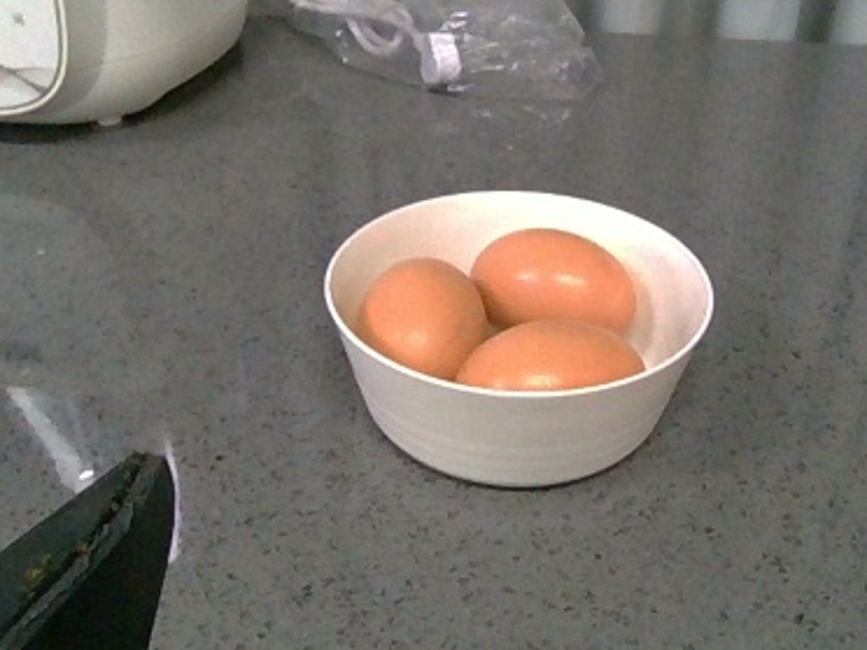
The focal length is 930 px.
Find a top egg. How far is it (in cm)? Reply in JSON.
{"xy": [537, 276], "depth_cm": 30.3}
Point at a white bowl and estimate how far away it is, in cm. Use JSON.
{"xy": [499, 439], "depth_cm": 24.9}
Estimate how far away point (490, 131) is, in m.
0.513
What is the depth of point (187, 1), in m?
0.494
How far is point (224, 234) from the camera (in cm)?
40.5
